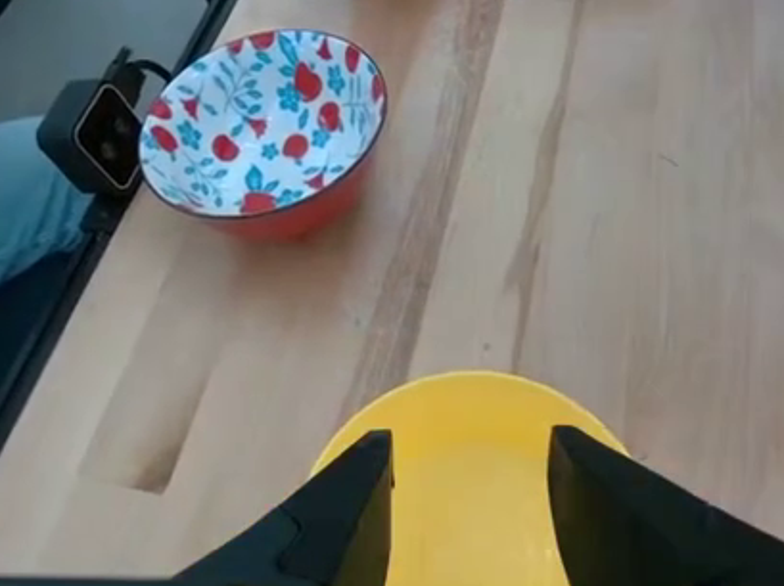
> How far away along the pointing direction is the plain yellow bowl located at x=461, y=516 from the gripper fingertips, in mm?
107
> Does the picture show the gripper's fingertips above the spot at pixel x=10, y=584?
yes
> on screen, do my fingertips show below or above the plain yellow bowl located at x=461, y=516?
above
